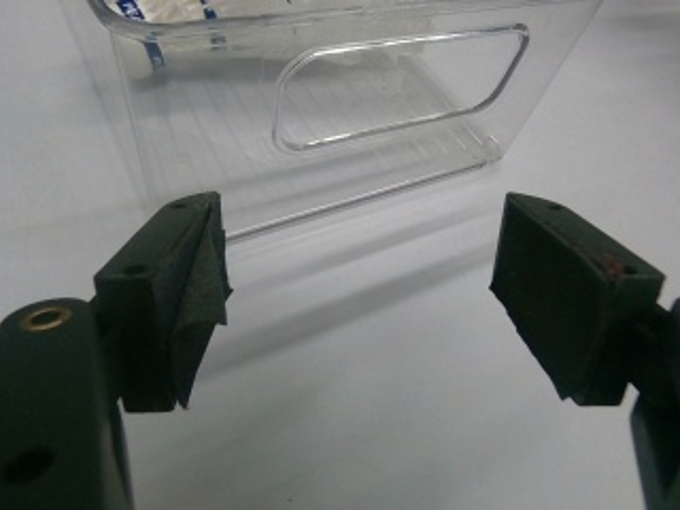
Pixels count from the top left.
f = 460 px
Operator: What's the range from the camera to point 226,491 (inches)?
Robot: about 4.6 inches
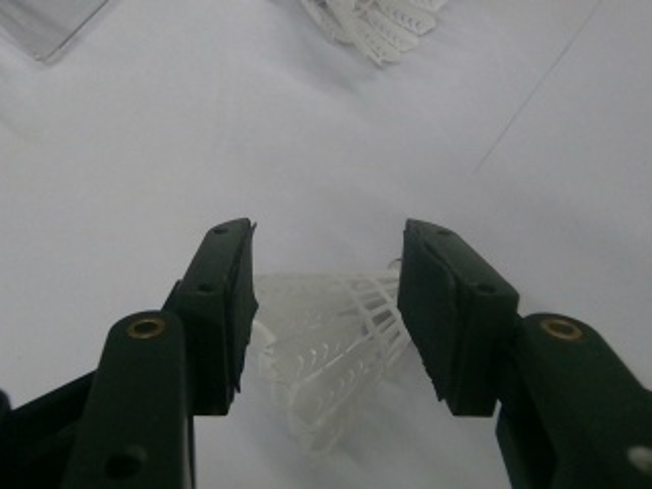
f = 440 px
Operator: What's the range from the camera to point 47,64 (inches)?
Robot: about 9.9 inches
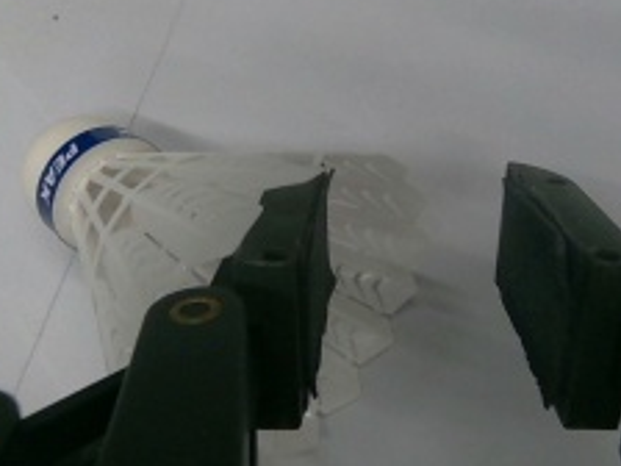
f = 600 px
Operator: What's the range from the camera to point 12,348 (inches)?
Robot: about 5.5 inches
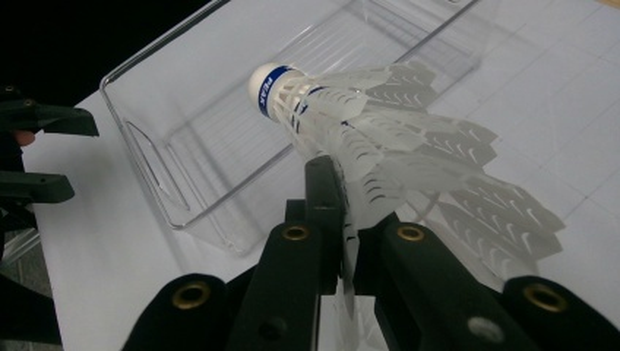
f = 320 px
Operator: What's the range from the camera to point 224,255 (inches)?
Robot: about 9.3 inches
